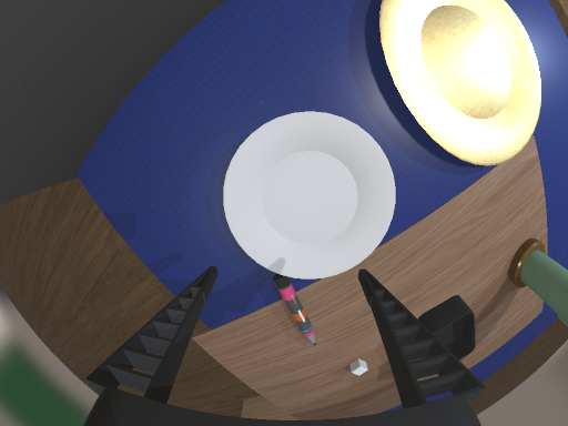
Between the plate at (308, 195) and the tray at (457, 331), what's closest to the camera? the plate
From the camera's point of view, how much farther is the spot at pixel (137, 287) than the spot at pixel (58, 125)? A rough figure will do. 131 centimetres
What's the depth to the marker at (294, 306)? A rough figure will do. 30 centimetres
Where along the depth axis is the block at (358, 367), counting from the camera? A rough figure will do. 33 centimetres
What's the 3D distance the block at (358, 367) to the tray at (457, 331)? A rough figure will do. 19 centimetres
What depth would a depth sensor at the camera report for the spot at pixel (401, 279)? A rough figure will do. 30 centimetres
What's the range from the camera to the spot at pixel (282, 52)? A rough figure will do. 22 centimetres
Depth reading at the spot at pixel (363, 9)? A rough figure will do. 20 centimetres
